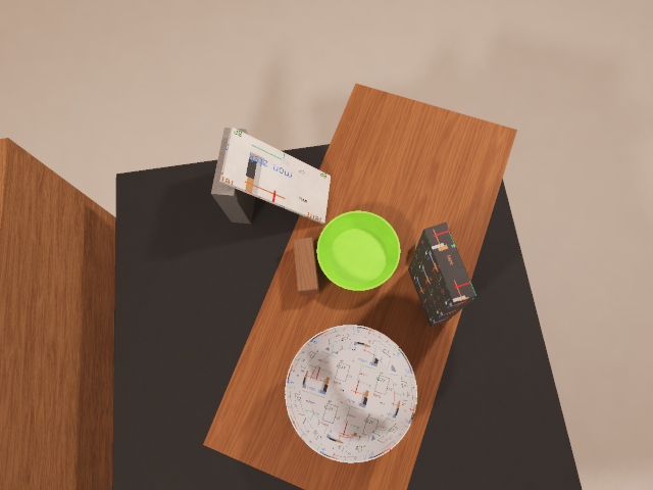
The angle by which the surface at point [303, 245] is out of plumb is 90 deg.
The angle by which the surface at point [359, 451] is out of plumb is 15 deg.
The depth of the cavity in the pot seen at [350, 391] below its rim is 0.09 m.
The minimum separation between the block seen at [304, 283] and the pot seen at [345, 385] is 0.08 m.
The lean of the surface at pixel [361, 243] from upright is 90 deg.
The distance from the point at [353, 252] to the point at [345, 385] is 0.21 m.
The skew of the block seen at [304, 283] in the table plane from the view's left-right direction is 83 deg.
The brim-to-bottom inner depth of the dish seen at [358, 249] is 0.03 m.
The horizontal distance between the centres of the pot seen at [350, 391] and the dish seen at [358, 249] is 0.21 m.
